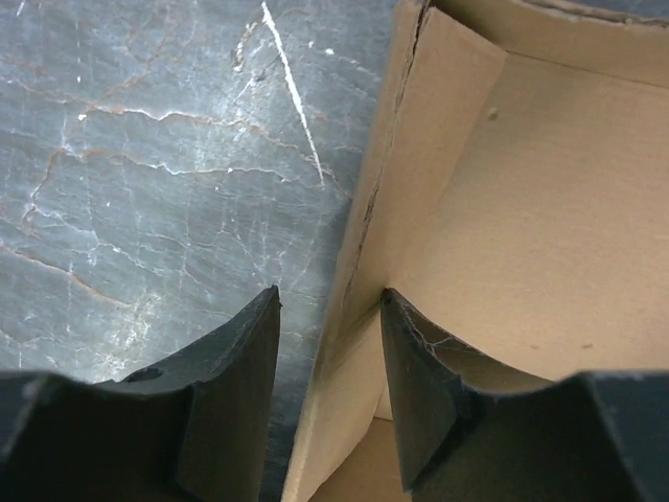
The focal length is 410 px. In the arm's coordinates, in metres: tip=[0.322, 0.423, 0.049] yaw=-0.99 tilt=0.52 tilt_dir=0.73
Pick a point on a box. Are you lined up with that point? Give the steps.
Box: at (509, 208)
Spot straight below the gripper: (329, 298)
Gap right in the picture ~ 0.070 m
Gap up in the picture ~ 0.027 m
Picture right, in the arm's axes = (cos(yaw), sin(yaw)) = (cos(-0.99), sin(-0.99)) = (0.549, -0.836)
Picture up, in the arm's axes = (-sin(yaw), cos(yaw)) = (0.836, 0.549)
Move = gap right * picture right + gap up * picture up = 0.070 * (0.549, -0.836) + 0.027 * (0.836, 0.549) = (0.061, -0.044) m
Goal = tip + move = (0.322, 0.423) + (0.061, -0.044) = (0.383, 0.379) m
Length of the move = sqrt(0.061**2 + (-0.044)**2) = 0.075 m
Lined up (within 0.02 m)? 0.075 >= 0.02, so no
